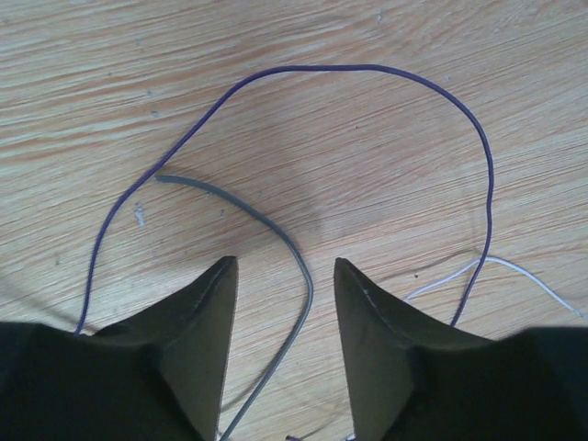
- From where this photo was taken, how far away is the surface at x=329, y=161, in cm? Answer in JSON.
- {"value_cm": 16}
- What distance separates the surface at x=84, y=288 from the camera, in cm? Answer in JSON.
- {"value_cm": 15}
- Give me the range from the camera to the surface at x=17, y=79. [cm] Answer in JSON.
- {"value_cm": 12}
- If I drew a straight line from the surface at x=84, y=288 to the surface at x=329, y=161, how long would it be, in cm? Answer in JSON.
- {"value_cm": 11}
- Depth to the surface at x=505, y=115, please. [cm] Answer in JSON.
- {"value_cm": 17}
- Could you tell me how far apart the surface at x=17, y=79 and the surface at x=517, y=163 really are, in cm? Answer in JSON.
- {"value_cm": 22}
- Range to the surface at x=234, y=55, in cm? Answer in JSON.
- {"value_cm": 13}
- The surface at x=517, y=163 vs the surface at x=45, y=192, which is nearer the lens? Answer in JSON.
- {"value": "surface at x=45, y=192"}
